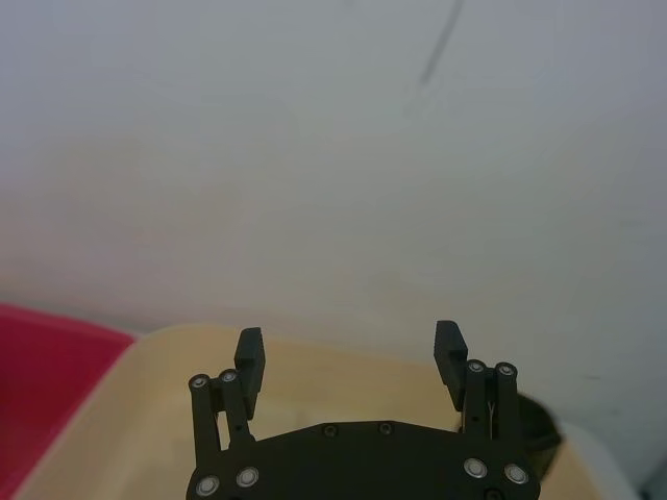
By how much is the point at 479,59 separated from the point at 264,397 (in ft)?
1.09

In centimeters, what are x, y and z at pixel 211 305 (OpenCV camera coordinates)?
(-13.1, 5.9, 43.3)

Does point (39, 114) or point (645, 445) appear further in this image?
point (645, 445)

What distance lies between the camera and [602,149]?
309 millimetres

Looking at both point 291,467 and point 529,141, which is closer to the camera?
point 291,467

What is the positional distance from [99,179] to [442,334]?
1.162 ft

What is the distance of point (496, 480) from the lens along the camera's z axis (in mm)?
96

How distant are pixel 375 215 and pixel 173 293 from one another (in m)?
0.23

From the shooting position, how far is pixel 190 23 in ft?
1.01

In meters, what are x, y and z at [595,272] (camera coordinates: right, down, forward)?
(0.229, 0.020, 0.357)

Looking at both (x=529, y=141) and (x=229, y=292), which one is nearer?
(x=529, y=141)

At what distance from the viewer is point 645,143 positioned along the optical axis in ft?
0.99

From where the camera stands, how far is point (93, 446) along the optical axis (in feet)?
0.90

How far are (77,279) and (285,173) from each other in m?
0.26

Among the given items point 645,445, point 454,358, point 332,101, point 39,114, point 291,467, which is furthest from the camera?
point 645,445

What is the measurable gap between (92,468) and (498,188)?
365mm

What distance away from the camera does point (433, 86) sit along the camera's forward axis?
1.005 ft

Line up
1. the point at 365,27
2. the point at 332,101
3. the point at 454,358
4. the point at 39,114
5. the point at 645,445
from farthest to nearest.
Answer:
the point at 645,445, the point at 39,114, the point at 332,101, the point at 365,27, the point at 454,358

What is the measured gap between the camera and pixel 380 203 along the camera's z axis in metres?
0.36

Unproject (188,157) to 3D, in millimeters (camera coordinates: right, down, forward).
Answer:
(-131, -82, 362)

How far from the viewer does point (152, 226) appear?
1.306 ft

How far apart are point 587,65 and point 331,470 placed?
12.37 inches

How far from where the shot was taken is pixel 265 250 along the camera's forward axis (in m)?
0.40
